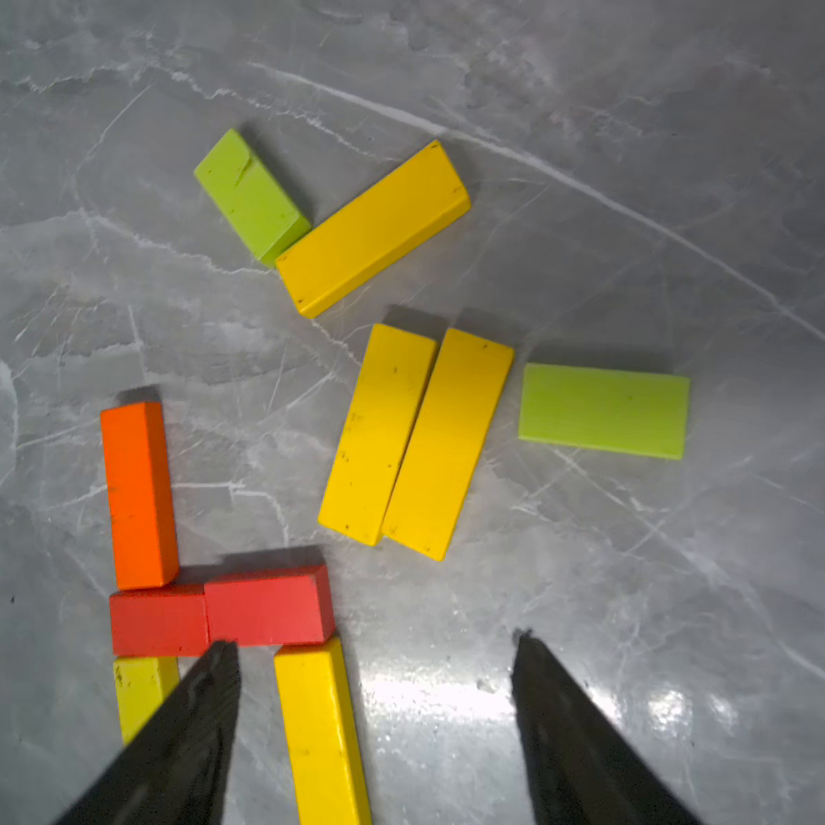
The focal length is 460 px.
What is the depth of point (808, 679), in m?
0.17
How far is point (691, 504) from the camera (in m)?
0.19
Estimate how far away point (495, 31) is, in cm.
21.2
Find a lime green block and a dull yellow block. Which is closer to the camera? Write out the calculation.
Lime green block: at (614, 410), depth ≈ 18.4 cm
Dull yellow block: at (311, 689), depth ≈ 21.3 cm
Comparison: 18.4 < 21.3
Answer: lime green block
